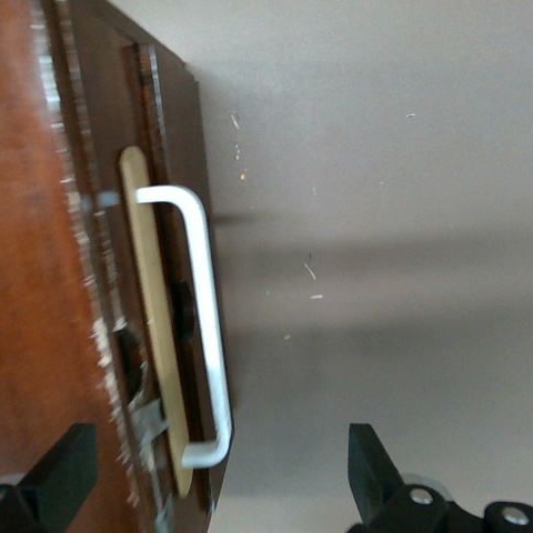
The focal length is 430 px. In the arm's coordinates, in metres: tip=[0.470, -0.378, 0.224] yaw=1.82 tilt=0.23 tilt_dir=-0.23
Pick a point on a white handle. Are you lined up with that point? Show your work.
White handle: pixel (200, 454)
Where the gripper would land: (266, 266)
Gap right in the image ≈ -0.028 m
Gap up in the image ≈ -0.070 m
Image right, in the arm's axes = (cos(yaw), sin(yaw)) = (cos(1.82), sin(1.82)) = (-0.247, 0.969)
Image up, in the arm's axes = (-sin(yaw), cos(yaw)) = (-0.969, -0.247)
Move = gap right * image right + gap up * image up = -0.028 * (-0.247, 0.969) + (-0.070) * (-0.969, -0.247) = (0.075, -0.010) m
New position = tip + move = (0.470, -0.378) + (0.075, -0.010) = (0.545, -0.388) m
Distance to move = sqrt(0.075^2 + (-0.010)^2) = 0.076 m
Lined up (within 0.02 m)? 0.076 >= 0.02, so no
